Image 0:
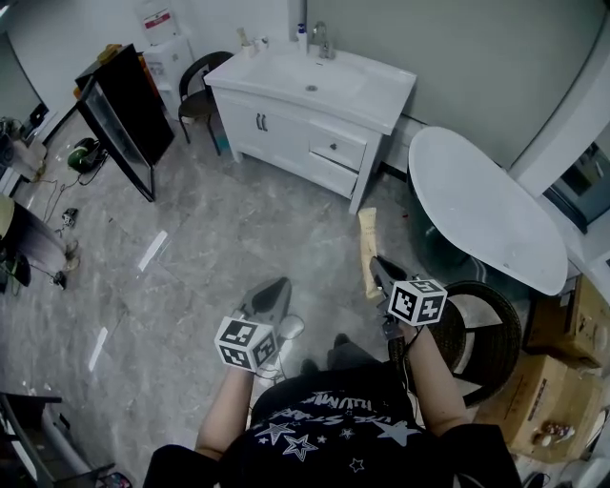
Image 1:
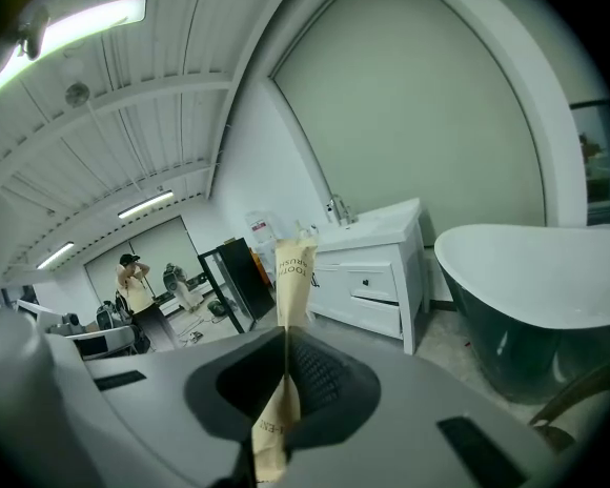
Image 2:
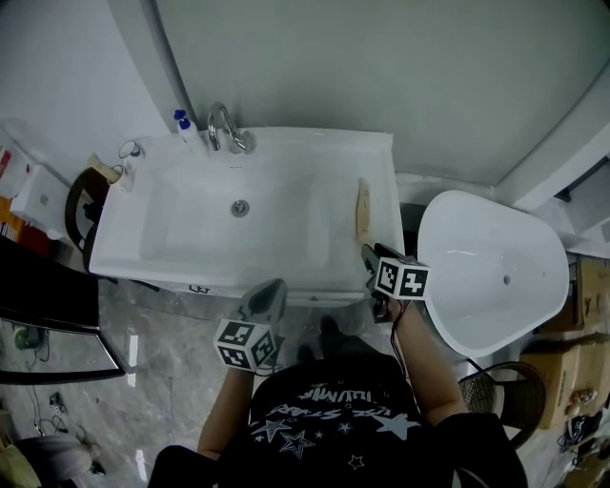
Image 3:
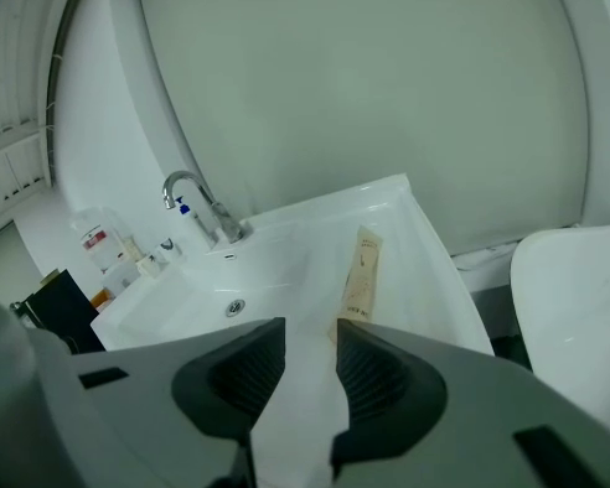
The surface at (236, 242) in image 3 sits 0.58 metres from the camera.
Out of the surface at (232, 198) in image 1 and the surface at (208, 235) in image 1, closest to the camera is the surface at (232, 198) in image 1.
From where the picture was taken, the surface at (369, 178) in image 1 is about 1.18 metres away.
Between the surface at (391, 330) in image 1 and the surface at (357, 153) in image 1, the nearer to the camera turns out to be the surface at (391, 330) in image 1.
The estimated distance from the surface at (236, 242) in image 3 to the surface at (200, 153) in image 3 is 0.44 metres.
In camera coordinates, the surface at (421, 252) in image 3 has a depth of 0.23 metres.
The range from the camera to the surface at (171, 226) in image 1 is 3.73 metres.
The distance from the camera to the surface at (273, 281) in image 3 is 0.52 metres.
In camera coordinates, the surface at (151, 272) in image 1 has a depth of 3.32 metres.
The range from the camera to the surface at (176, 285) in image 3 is 0.64 metres.
